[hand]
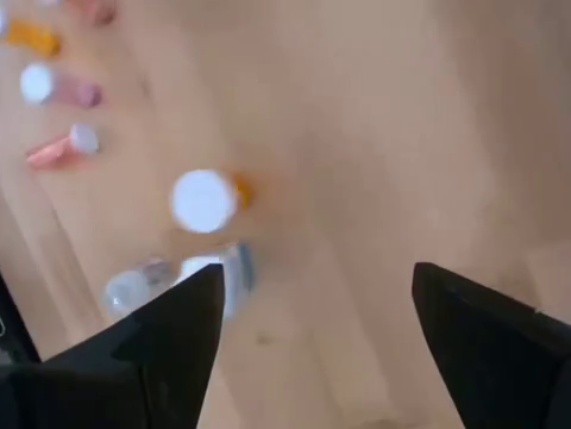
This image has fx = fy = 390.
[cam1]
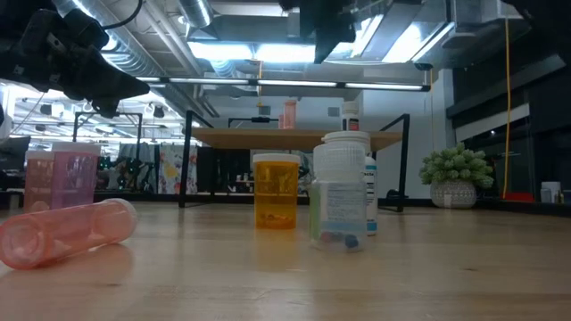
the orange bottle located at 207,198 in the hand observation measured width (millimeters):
44
